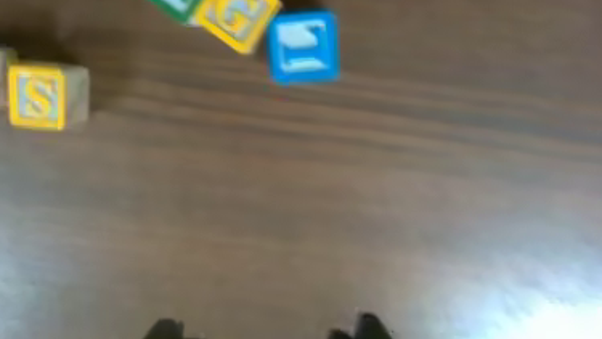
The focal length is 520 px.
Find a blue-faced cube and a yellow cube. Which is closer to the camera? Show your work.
Blue-faced cube: pixel (304, 31), depth ≈ 24.1 cm
Yellow cube: pixel (50, 87), depth ≈ 26.7 cm
Comparison: 24.1 < 26.7
Closer: blue-faced cube
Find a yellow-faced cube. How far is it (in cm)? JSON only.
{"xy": [239, 7], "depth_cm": 24.3}
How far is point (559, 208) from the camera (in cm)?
27.0
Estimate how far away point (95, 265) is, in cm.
32.0
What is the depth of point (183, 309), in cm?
31.7
